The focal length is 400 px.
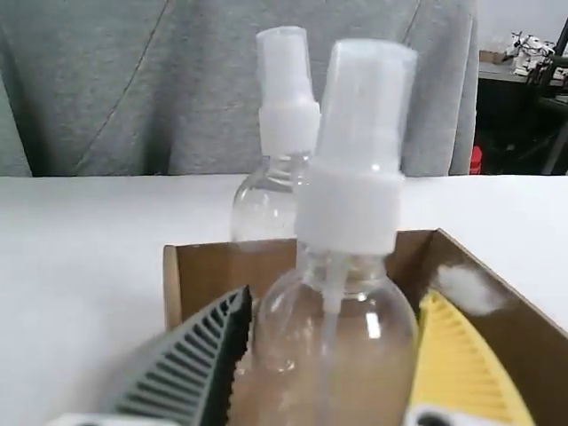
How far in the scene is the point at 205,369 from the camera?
0.09 meters

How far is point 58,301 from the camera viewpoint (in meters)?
0.22

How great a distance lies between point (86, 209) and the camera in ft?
0.97

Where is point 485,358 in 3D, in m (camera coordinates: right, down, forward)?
(0.043, 0.031, 0.086)

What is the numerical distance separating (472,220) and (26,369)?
0.34 m

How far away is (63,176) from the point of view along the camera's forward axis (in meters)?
0.35

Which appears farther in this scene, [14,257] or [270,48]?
[14,257]

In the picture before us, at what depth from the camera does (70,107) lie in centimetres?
32.3

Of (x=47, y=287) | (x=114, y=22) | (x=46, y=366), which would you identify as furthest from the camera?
(x=114, y=22)

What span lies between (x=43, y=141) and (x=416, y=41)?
1.124ft

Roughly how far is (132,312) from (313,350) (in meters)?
0.15

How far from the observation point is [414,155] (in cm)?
42.2

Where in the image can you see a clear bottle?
[334,346]

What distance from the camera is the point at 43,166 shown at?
0.35m

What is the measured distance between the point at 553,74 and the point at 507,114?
29.2 cm

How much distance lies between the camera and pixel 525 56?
62.02 inches

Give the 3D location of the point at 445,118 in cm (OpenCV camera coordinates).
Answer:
(16.3, -9.7, 40.8)

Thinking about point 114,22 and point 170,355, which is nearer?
point 170,355
